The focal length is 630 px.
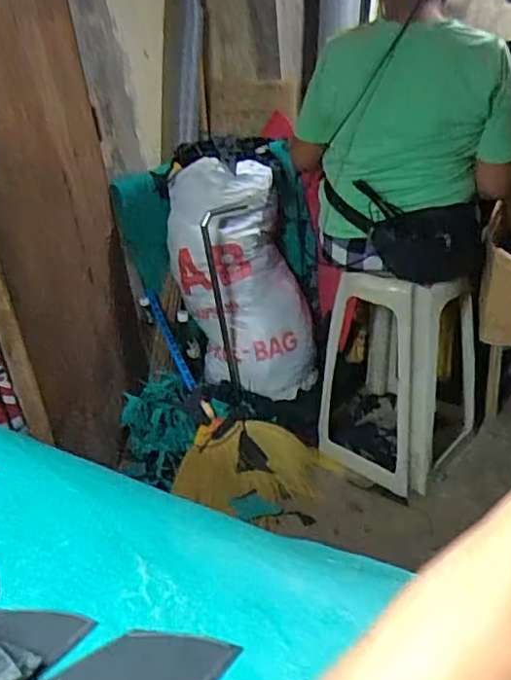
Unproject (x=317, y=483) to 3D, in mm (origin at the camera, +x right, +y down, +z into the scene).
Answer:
(158, 362, 1598)

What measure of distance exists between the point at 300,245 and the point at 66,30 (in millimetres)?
904

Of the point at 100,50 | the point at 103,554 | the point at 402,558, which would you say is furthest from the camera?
the point at 100,50

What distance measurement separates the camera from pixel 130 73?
2066 millimetres

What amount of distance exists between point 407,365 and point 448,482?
1.083ft

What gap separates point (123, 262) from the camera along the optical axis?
194.0 centimetres

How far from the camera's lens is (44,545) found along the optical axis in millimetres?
588

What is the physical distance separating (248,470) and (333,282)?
24.73 inches

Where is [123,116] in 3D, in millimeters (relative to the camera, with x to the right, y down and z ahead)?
(-418, -708, 2023)

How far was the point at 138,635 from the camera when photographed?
1.627ft

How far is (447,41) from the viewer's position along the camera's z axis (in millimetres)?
1066

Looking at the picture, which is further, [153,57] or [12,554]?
[153,57]

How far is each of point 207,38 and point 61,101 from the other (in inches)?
35.08

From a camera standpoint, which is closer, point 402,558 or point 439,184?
point 439,184

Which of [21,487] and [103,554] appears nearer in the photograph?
[103,554]

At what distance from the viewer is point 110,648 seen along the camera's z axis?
1.606 feet

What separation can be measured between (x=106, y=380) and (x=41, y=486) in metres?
1.103

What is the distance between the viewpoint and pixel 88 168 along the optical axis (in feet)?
5.720

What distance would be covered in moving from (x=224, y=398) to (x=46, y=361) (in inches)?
19.60

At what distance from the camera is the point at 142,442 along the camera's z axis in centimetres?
174.6

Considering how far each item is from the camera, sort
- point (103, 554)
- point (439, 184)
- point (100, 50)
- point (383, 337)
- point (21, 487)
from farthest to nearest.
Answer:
point (100, 50), point (383, 337), point (439, 184), point (21, 487), point (103, 554)

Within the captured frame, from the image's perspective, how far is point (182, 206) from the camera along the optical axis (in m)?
1.786

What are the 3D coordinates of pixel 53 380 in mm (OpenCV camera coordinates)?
(-507, 103, 1605)
